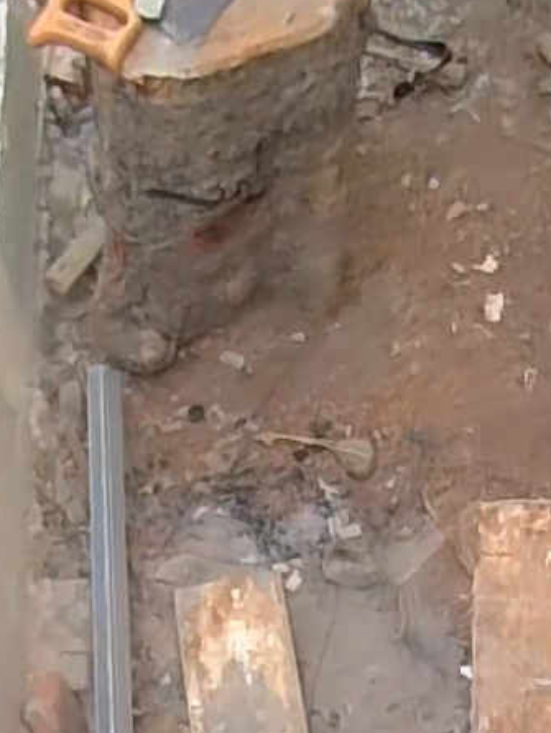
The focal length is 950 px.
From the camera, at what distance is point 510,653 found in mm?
454

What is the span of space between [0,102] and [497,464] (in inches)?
37.80

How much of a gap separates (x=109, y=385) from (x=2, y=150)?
0.42 meters

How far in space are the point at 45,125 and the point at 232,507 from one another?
2.621ft

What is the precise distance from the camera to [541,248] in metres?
1.65

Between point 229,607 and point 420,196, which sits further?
point 420,196

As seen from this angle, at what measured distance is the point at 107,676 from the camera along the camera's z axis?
4.019 feet

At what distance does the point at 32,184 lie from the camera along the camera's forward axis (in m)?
1.67

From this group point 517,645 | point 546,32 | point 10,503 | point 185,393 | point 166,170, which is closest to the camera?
point 517,645

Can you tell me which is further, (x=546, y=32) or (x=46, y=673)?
(x=546, y=32)

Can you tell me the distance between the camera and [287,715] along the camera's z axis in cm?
126.9

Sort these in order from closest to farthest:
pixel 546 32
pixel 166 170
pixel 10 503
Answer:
pixel 166 170 < pixel 10 503 < pixel 546 32

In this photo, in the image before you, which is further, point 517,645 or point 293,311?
point 293,311

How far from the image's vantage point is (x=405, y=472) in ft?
4.79

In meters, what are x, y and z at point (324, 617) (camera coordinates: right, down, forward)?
(0.073, 0.371, 1.353)

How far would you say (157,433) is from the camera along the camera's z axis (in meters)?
1.54

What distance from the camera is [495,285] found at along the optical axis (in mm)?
1621

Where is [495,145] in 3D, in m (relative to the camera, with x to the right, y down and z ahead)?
(0.397, -0.385, 1.781)

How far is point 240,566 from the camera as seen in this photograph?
4.551 ft

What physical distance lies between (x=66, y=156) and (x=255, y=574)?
2.911 ft

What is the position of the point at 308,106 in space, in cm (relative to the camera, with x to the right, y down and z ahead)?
(4.1, -30.5, 121.4)

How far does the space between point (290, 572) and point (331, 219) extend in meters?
0.52

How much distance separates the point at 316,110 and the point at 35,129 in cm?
69.0
